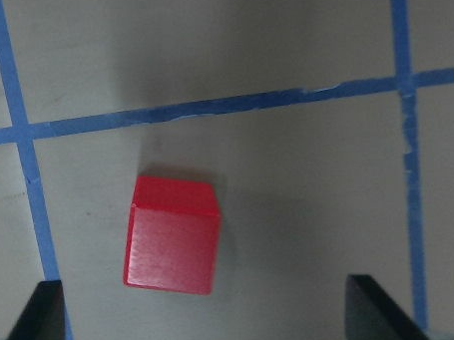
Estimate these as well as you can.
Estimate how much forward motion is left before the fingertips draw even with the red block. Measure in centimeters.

8.4 cm

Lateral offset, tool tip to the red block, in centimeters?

0.8 cm to the left

